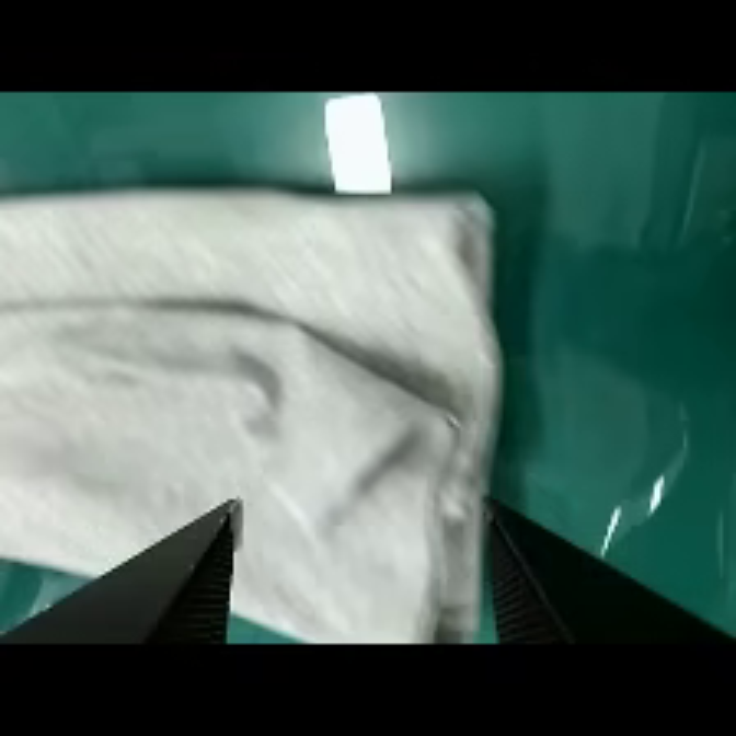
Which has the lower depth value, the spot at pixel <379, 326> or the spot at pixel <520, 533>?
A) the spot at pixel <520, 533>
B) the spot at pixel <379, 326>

A)

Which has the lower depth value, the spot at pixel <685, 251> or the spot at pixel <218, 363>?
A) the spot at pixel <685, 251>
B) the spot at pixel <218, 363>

A)

